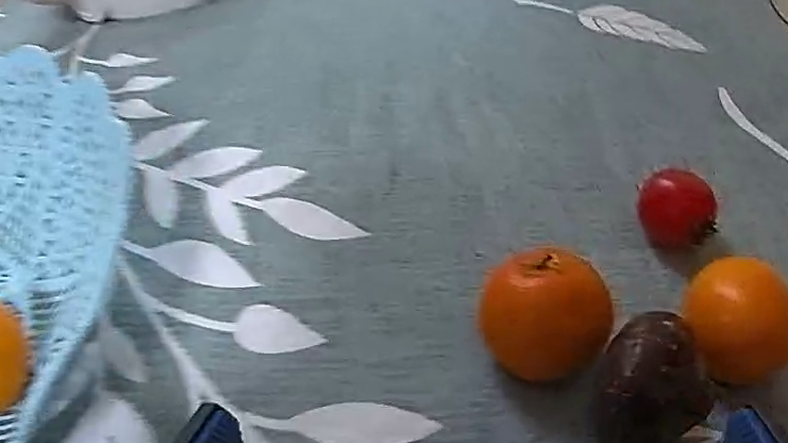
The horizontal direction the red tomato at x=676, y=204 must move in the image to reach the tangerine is left.
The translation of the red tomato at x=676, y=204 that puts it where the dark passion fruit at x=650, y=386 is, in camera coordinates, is 0.03 metres left, 0.05 metres down and 0.07 metres back.
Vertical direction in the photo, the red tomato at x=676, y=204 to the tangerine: down.
